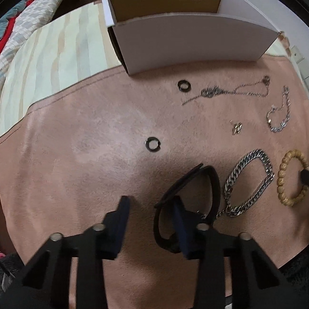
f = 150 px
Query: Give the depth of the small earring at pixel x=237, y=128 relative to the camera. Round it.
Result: Estimated at 13 centimetres.
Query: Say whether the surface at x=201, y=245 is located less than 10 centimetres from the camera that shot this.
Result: yes
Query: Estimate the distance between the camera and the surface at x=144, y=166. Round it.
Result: The camera is 13 centimetres from the surface at x=144, y=166.
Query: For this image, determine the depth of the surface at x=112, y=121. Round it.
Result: The surface at x=112, y=121 sits about 14 centimetres away.
